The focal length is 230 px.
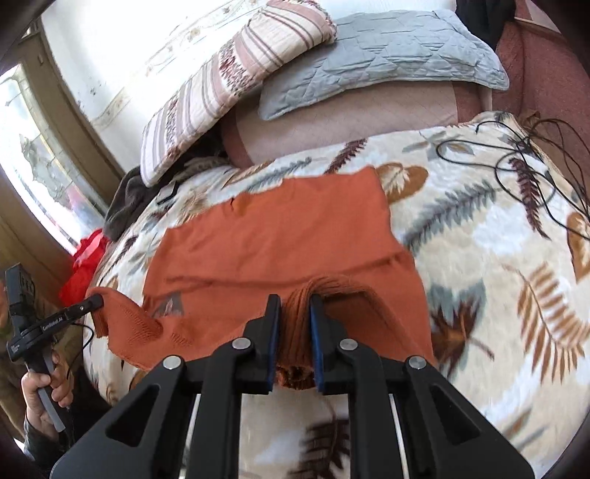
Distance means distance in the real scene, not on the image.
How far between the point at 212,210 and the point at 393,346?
469 mm

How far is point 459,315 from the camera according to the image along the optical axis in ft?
0.61

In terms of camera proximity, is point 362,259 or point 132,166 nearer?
point 362,259

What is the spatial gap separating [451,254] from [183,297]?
1.370ft

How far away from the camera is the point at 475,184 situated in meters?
0.28

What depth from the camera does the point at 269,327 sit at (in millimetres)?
88

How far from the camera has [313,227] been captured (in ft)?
1.12

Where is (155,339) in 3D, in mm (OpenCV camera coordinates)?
(-167, 118, 222)

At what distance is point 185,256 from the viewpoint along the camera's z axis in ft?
1.34

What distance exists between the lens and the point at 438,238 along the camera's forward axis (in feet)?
0.87

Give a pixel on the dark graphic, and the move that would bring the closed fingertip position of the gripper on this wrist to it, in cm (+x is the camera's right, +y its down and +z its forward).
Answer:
(170, 304), offset (-21.9, 7.4, 22.6)

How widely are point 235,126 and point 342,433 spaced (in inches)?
28.90

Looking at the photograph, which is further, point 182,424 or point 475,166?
point 475,166

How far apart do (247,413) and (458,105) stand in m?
0.77

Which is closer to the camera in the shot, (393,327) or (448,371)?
(393,327)

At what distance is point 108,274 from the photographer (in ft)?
1.82

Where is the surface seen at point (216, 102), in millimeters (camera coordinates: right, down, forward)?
(-177, -327, 435)

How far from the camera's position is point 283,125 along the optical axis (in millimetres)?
565
